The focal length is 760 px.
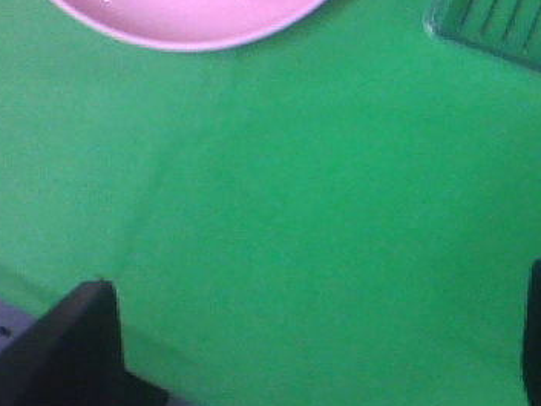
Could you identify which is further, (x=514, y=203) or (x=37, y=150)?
(x=37, y=150)

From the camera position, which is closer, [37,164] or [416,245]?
[416,245]

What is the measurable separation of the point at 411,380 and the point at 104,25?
0.759ft

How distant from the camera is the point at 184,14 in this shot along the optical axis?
389 mm

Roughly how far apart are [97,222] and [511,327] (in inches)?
8.52

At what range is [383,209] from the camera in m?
0.38

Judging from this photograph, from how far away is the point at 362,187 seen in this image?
0.39 m

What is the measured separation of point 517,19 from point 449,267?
12.8cm

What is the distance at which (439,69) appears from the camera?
0.38 m

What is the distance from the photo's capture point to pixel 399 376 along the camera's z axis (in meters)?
0.39

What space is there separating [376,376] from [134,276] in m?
0.13

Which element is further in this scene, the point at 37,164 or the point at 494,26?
the point at 37,164

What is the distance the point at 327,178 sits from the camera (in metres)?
0.39

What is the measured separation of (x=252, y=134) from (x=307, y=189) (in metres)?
0.04

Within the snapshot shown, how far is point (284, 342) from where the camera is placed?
0.40m

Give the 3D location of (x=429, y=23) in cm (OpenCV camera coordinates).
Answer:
(8.0, -9.0, 37.5)

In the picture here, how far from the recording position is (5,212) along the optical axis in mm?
419

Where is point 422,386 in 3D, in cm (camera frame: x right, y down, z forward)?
(7.5, 9.0, 38.6)

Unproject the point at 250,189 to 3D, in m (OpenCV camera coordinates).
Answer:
(-0.010, -0.007, 0.395)

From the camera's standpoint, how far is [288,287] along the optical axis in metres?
0.40

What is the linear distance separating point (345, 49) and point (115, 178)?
0.14m
